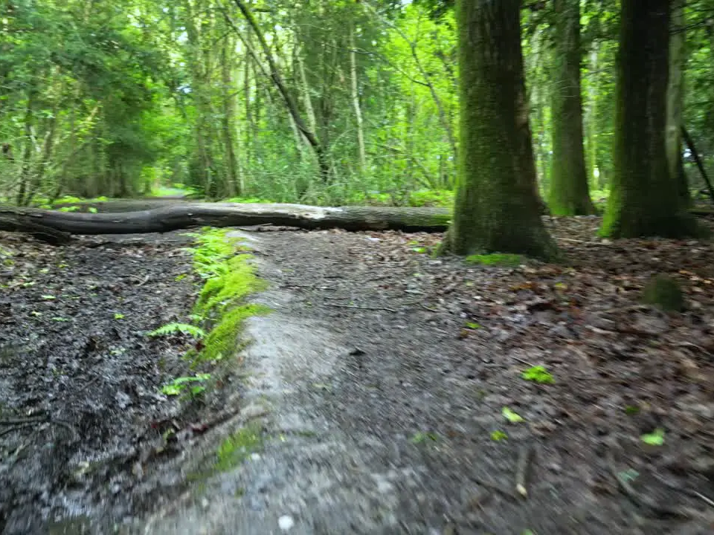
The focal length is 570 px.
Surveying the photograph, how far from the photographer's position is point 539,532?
6.91ft

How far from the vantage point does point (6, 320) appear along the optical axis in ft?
20.1

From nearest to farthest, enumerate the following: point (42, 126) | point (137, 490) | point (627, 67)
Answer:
point (137, 490) → point (627, 67) → point (42, 126)

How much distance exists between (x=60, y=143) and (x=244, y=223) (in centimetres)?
565

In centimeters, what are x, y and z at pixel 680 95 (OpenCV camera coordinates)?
(547, -291, 940)

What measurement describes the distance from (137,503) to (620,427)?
2.45 meters

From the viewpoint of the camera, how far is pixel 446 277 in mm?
6665

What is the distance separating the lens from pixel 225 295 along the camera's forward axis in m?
6.03

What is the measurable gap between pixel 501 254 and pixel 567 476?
15.4ft

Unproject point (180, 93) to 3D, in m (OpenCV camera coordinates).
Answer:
(-5.77, -5.71, 18.78)

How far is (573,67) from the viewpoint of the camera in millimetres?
11573

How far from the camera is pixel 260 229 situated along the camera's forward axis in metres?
11.8

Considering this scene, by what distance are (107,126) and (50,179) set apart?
850cm

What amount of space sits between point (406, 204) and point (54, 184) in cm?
888

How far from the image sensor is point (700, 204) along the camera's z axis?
15.1m

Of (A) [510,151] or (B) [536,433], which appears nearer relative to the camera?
(B) [536,433]

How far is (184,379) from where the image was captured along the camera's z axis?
4.25m

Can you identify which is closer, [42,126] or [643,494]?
[643,494]

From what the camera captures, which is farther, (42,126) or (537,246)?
(42,126)

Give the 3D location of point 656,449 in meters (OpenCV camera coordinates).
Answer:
(1.42, 0.86, 2.63)

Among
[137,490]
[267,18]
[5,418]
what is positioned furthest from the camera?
[267,18]

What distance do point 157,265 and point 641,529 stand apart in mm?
8198

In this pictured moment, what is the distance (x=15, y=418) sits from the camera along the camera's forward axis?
3915mm
